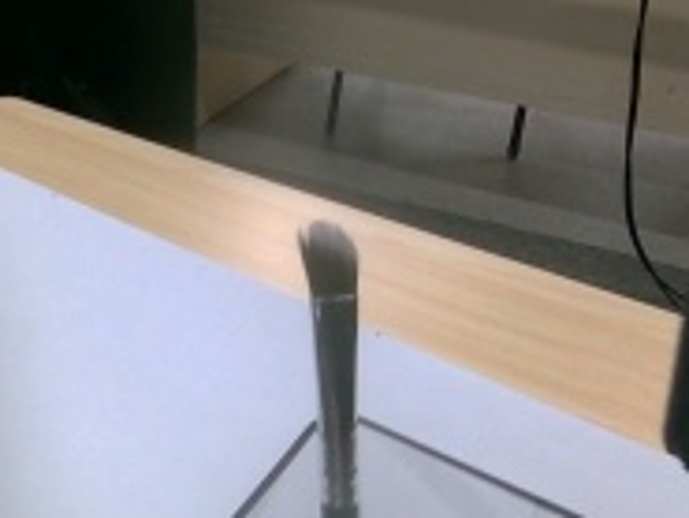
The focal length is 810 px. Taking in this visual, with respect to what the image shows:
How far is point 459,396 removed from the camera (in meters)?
0.306

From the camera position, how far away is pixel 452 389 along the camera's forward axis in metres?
0.309

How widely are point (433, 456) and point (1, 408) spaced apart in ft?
0.666

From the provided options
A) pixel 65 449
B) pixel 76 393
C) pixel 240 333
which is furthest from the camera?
pixel 240 333

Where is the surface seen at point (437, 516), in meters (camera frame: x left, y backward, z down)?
(-0.017, -0.156, 0.048)

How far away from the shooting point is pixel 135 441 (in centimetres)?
28.4

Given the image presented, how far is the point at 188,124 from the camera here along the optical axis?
54.89 inches

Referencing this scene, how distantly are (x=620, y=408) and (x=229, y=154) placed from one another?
1.572 m

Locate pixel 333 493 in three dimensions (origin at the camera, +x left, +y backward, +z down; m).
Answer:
(0.003, -0.154, 0.044)

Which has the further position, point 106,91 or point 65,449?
point 106,91

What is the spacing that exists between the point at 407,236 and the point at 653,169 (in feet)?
4.770

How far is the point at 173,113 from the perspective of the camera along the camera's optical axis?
1373 millimetres

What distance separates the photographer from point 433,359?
12.68 inches

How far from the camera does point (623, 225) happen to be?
1603 mm

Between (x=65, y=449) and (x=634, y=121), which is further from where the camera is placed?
(x=634, y=121)

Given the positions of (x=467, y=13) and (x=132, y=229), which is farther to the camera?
(x=467, y=13)

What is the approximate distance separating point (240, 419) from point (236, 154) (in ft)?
5.185

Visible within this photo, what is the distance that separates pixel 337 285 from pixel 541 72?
132.2 centimetres

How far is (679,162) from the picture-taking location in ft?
5.817

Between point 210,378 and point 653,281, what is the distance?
1.291 m

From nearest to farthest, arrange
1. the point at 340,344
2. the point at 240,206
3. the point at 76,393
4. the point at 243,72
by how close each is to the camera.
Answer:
the point at 340,344
the point at 76,393
the point at 240,206
the point at 243,72

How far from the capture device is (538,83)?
1411 millimetres

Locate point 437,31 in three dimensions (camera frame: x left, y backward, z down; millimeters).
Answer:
(-158, -1451, -399)
